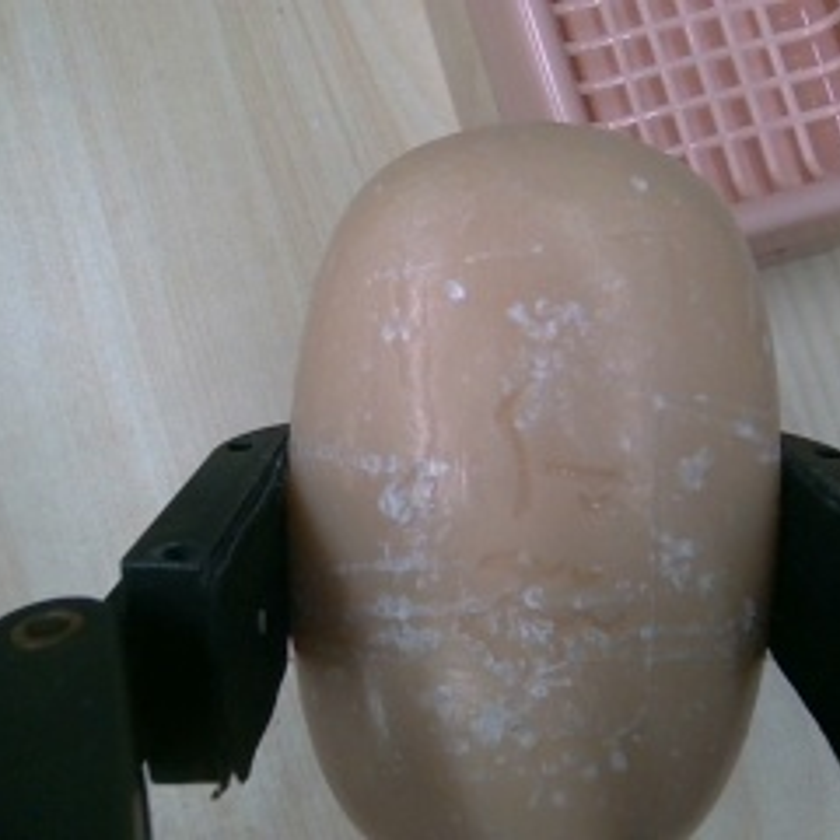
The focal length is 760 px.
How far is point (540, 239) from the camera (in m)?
0.072
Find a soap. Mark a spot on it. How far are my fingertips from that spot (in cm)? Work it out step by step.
Where the fingertips would meet: pixel (506, 463), depth ≈ 11.2 cm
Soap: pixel (530, 509), depth ≈ 7.0 cm
Ahead = object depth − fingertip depth = 7.0 − 11.2 = -4.2 cm
Right of the fingertips ≈ -0.1 cm
Down from the fingertips ≈ 0.2 cm
Total distance = √(ahead² + right² + down²) = √((-4.2)² + (-0.1)² + 0.2²) = 4.2 cm
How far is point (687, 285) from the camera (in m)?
0.075
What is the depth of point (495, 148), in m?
0.078
